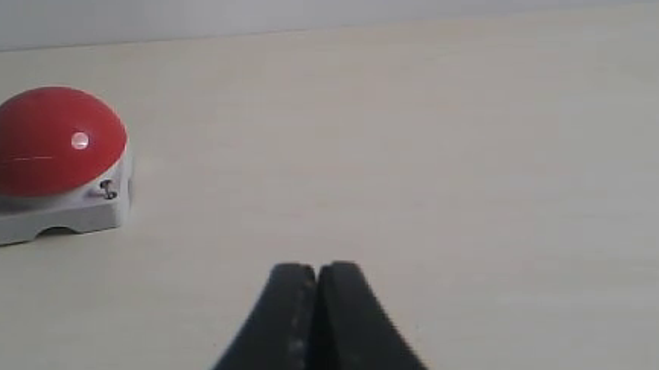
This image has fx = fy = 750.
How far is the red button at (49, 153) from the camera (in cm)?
45.3
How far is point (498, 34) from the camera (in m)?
0.64
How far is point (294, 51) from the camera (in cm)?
65.0
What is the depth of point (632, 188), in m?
0.44
